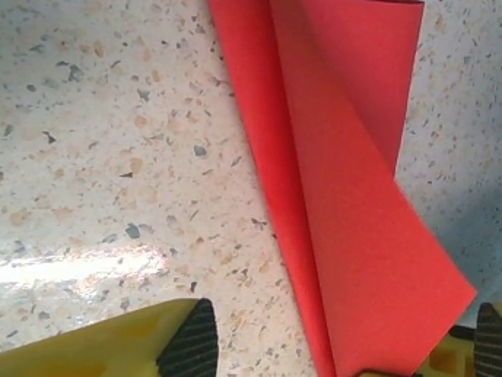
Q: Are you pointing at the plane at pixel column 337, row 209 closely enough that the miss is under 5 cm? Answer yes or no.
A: yes
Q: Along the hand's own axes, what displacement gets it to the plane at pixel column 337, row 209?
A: left by 0.2 cm / down by 2.3 cm / forward by 6.5 cm
